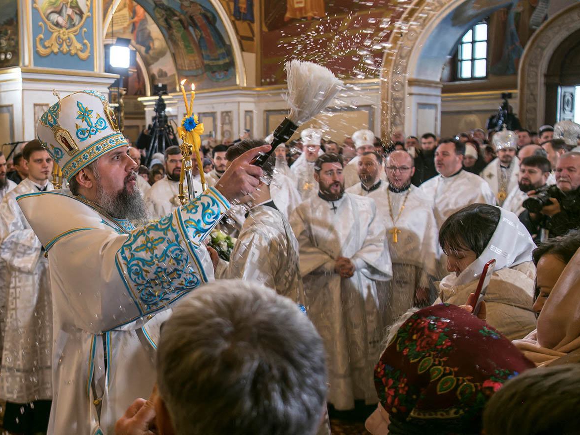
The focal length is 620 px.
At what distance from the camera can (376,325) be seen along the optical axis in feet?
14.0

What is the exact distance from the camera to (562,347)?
1.34 metres

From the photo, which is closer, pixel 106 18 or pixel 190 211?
pixel 190 211

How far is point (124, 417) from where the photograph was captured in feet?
3.96

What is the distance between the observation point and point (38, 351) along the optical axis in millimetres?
4150

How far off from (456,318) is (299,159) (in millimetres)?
6509

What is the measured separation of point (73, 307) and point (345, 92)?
4.68 feet

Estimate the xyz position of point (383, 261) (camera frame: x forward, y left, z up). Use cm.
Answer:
(423, -64, -30)

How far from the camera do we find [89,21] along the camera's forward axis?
27.6ft

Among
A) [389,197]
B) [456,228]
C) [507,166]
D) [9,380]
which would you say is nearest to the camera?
[456,228]

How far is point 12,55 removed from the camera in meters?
8.03

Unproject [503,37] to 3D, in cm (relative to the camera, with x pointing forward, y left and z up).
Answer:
(1691, -585, 493)

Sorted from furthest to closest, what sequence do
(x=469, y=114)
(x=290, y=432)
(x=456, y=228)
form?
(x=469, y=114) > (x=456, y=228) > (x=290, y=432)

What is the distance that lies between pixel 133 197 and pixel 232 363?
139 centimetres

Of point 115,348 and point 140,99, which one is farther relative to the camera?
point 140,99

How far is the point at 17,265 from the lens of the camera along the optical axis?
4060 millimetres

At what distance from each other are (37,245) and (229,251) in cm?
136

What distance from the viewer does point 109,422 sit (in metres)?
1.91

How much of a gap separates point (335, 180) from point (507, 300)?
2270mm

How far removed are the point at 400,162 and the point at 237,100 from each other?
8.86 m

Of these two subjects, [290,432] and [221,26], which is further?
[221,26]

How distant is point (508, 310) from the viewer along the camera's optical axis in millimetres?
2110

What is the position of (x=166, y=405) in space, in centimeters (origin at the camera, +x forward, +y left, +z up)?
(89, 18, -27)
